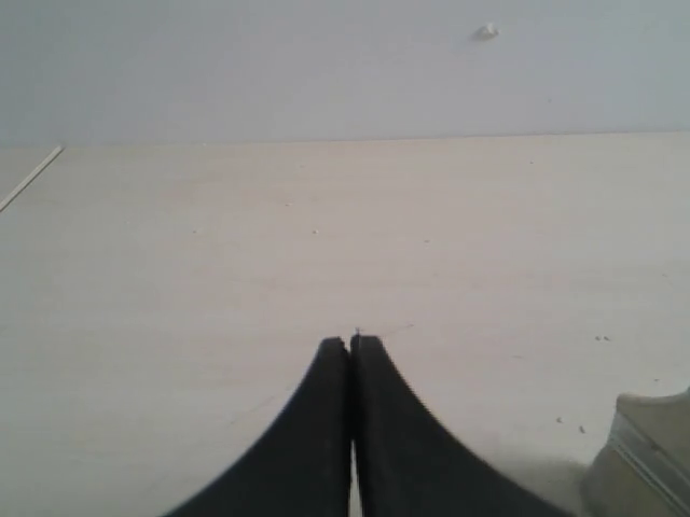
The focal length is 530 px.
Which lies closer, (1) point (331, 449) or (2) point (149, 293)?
(1) point (331, 449)

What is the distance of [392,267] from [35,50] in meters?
0.498

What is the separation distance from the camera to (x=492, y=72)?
63.1 centimetres

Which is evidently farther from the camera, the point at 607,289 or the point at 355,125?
the point at 355,125

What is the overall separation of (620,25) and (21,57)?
2.256ft

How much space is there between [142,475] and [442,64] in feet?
1.705

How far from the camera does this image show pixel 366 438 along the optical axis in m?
0.081

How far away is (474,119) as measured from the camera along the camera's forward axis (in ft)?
2.188

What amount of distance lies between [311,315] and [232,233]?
146 millimetres

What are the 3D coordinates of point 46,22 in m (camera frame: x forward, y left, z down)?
(0.604, 0.334, -0.240)

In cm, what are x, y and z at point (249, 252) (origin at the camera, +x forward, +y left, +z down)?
(48.6, 8.6, 1.6)

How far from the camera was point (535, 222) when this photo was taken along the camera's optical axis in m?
0.508

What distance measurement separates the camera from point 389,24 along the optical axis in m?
0.599

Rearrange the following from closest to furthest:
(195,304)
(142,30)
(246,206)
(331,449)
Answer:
(331,449), (195,304), (246,206), (142,30)

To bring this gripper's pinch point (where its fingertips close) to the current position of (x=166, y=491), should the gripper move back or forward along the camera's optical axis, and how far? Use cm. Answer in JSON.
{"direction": "forward", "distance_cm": 17.8}

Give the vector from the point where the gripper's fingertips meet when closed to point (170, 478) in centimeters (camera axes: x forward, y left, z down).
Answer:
(18.5, 9.9, 10.7)

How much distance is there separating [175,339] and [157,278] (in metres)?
0.082

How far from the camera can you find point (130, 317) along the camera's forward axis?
0.418m

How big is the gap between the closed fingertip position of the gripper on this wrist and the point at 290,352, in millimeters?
269

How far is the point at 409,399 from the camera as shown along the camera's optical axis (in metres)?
0.088

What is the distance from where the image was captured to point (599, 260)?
45.7 cm

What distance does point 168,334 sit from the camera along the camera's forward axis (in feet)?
1.314

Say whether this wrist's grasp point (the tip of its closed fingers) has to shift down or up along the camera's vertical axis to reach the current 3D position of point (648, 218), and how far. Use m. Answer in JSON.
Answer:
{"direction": "up", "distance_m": 0.048}

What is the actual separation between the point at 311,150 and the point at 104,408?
1.332 ft

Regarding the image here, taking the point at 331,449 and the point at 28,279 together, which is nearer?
the point at 331,449

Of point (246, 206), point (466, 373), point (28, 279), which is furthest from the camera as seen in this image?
point (246, 206)

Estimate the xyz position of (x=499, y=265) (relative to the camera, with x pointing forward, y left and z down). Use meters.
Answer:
(0.455, -0.134, 0.026)
